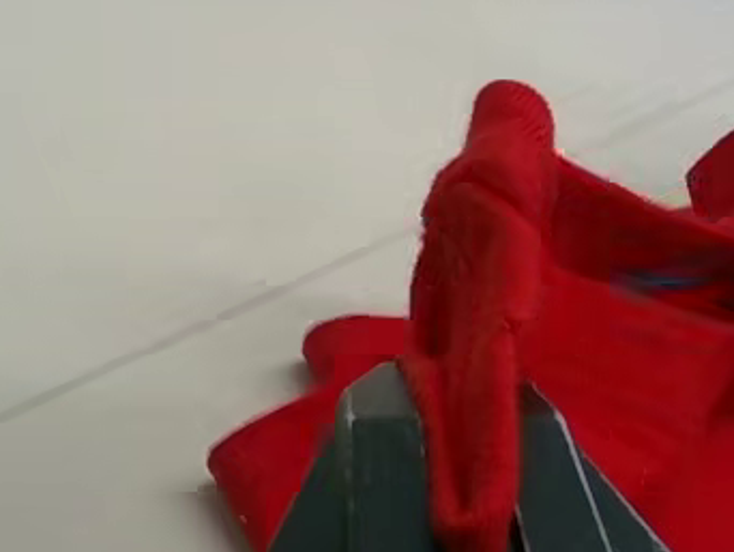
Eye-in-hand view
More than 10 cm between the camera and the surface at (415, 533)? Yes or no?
no
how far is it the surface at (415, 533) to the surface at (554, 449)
1.4 cm
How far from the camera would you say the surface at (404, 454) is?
6.8 cm
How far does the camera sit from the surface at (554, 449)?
6.9 cm
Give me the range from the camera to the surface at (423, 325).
9.0 cm
